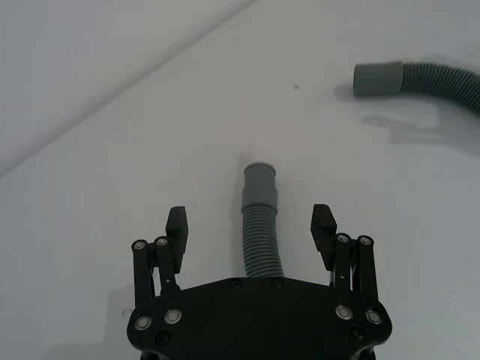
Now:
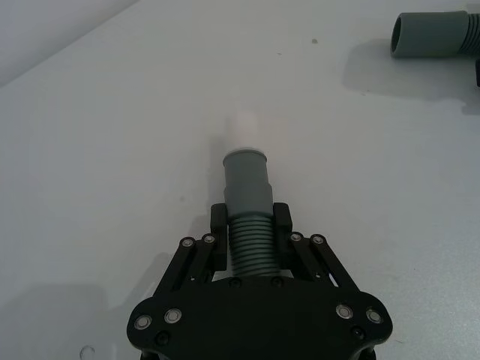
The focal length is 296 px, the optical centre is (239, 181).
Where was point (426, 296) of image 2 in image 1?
hidden
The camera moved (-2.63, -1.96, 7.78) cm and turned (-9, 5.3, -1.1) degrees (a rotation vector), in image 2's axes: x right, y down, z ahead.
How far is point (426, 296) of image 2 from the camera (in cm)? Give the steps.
In image 1: hidden, so can't triangulate
Estimated depth ≈ 15.3 cm
